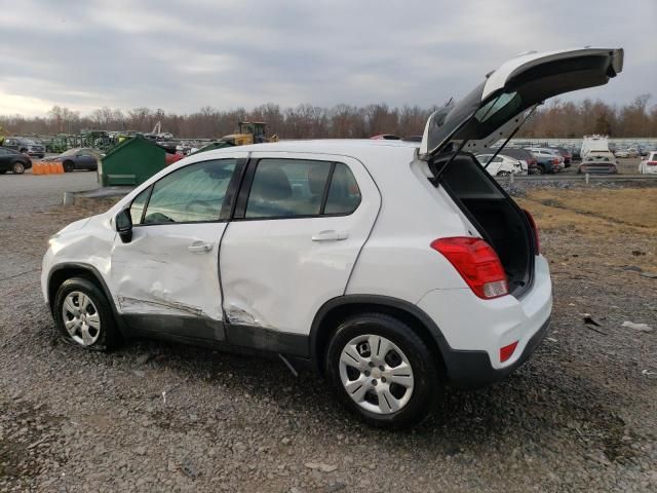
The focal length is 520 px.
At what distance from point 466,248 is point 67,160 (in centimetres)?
3590

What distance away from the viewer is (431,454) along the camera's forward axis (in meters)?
2.92

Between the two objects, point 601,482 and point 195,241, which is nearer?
point 601,482

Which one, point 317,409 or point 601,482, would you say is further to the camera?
point 317,409

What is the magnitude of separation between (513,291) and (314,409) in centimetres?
149

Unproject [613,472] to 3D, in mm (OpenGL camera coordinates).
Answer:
(1503, -1194, -2725)

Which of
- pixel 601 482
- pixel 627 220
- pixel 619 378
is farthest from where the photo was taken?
pixel 627 220

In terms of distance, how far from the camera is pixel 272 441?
306 cm

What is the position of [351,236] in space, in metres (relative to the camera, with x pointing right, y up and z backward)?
(0.13, 0.06, -2.99)

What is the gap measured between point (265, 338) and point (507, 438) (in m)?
1.59

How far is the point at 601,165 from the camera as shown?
96.8 feet

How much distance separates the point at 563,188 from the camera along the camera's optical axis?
819 inches

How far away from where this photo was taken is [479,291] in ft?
9.00

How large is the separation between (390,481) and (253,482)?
72 centimetres

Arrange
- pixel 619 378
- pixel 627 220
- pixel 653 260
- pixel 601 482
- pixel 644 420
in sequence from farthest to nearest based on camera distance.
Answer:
pixel 627 220, pixel 653 260, pixel 619 378, pixel 644 420, pixel 601 482

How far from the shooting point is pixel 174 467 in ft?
9.22

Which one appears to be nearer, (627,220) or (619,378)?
(619,378)

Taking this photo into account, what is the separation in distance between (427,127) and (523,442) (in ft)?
6.37

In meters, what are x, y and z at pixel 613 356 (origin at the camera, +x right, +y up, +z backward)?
(2.30, -0.89, -4.16)

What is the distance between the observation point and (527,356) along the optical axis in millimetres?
3000

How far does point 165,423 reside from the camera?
3.24 metres

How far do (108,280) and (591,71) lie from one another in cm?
352

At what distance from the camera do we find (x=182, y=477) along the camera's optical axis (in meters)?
2.74
